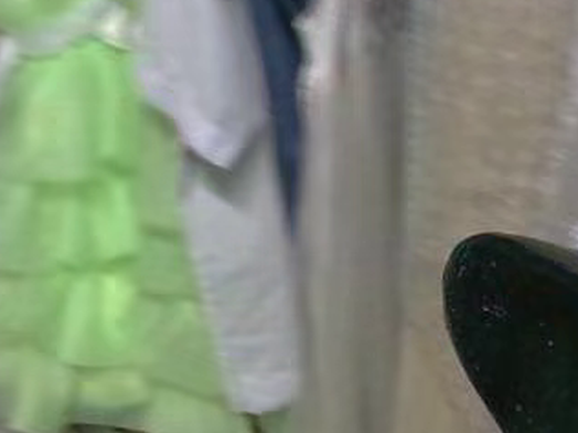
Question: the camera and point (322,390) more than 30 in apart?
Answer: no

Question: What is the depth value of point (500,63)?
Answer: 10.2 in

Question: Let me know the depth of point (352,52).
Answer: 16.4 in

